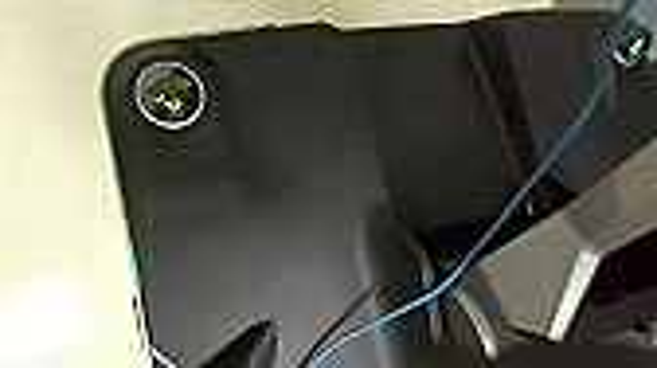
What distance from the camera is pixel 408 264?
30.4cm

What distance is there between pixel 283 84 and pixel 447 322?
0.807 ft

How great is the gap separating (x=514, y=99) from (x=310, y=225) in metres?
0.287

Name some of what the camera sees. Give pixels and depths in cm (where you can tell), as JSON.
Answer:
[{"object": "round metal fitting", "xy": [170, 95], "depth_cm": 28.5}, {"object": "pale speckled floor", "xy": [48, 197], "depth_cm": 52.0}, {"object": "thin blue wire", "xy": [510, 209]}, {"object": "grey jointed bar", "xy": [576, 264], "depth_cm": 20.5}]

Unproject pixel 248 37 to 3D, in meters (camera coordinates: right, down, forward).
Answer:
(-0.072, -0.132, 0.319)

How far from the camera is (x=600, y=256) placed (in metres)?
0.198

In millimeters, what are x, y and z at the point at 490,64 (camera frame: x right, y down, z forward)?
(197, -145, 431)

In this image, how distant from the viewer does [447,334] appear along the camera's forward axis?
28.3 cm

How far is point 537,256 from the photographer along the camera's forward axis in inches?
8.82

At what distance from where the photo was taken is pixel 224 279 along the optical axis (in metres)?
0.293

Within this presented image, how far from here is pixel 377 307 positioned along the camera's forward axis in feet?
1.031

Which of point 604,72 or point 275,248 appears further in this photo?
point 604,72

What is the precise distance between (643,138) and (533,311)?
37.7cm

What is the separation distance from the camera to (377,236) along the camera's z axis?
322 millimetres

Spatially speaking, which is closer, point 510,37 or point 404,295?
point 404,295

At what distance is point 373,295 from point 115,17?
0.553m

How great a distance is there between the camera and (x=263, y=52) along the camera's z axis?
32.1 cm

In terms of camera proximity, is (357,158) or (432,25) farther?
(432,25)
